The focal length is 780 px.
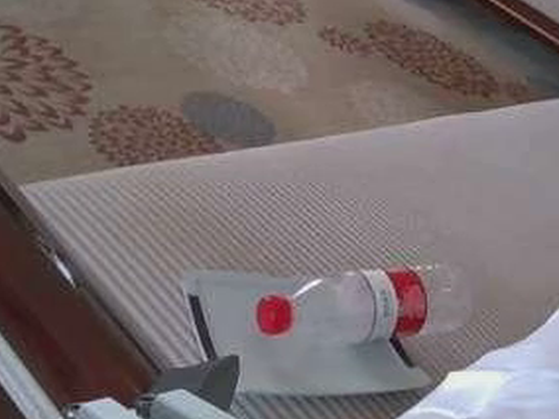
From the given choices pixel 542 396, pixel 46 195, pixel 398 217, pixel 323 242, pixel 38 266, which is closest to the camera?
pixel 542 396

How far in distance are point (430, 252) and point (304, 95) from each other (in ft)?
4.507

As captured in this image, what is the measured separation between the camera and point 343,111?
220.2 centimetres

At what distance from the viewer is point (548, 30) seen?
9.706 feet

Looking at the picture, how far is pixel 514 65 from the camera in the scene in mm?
3178

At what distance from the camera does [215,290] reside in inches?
26.89

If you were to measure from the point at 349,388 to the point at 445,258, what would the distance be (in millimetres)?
290

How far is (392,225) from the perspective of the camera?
2.951 feet

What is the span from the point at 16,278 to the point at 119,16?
1.845 meters

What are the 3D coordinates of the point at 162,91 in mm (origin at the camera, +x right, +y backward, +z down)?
(-279, -1925, -287)

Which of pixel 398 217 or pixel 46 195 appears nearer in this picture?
pixel 46 195

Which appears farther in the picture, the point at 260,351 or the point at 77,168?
the point at 77,168

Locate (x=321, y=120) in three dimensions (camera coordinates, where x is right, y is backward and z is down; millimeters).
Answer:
(117, -2108, -241)

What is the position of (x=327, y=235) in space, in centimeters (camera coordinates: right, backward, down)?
(5.3, -83.7, 2.7)

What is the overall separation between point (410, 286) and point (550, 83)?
275.0 centimetres

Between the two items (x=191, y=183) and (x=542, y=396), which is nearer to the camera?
(x=542, y=396)

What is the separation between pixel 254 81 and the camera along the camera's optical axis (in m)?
2.156

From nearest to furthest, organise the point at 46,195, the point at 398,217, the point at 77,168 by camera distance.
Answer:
the point at 46,195
the point at 398,217
the point at 77,168

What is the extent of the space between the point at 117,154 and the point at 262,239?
0.914 meters

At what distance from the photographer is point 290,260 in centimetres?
77.4

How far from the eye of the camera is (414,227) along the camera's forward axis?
2.992ft

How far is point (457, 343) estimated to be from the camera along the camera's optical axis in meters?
0.754

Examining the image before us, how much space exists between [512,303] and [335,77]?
5.314ft
